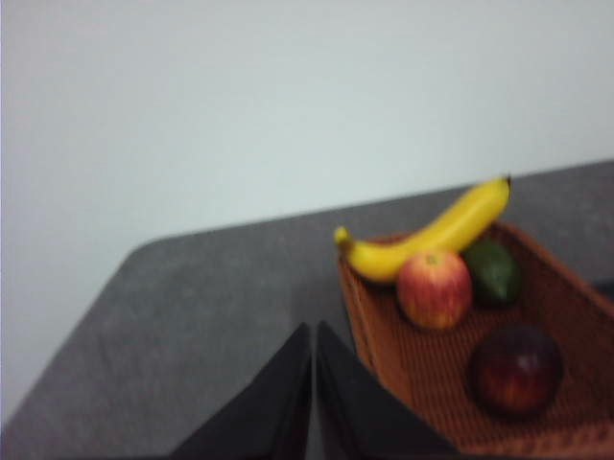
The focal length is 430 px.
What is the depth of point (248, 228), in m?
0.750
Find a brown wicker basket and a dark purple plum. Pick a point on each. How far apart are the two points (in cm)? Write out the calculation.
Brown wicker basket: pixel (569, 307), depth ~ 36.4 cm
Dark purple plum: pixel (515, 371), depth ~ 29.0 cm
Difference in the image plane ~ 8.4 cm
Depth difference = 36.4 - 29.0 = 7.4 cm
Total distance = sqrt(difference in the image plane**2 + depth difference**2) = sqrt(8.4**2 + 7.4**2) = 11.2 cm
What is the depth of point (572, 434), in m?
0.237
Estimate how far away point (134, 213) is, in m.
0.737
